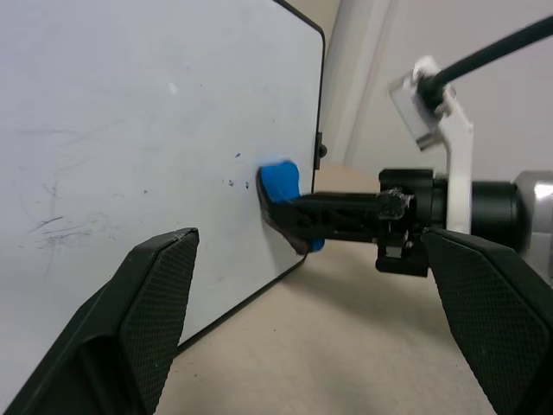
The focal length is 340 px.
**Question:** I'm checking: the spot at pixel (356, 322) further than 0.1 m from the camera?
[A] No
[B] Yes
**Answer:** [B] Yes

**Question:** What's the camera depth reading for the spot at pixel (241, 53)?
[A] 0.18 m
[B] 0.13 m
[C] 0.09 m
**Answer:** [A] 0.18 m

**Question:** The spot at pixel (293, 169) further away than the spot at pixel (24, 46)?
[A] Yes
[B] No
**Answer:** [A] Yes

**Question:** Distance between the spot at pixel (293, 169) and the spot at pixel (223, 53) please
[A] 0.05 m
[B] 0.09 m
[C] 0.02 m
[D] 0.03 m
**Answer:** [B] 0.09 m

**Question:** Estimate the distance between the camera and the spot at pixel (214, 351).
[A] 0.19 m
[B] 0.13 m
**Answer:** [A] 0.19 m

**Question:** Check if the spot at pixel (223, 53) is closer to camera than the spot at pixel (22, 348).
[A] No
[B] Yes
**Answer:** [A] No

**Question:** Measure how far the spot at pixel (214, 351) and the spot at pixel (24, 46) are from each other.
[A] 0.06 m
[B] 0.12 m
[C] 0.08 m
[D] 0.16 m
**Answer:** [D] 0.16 m

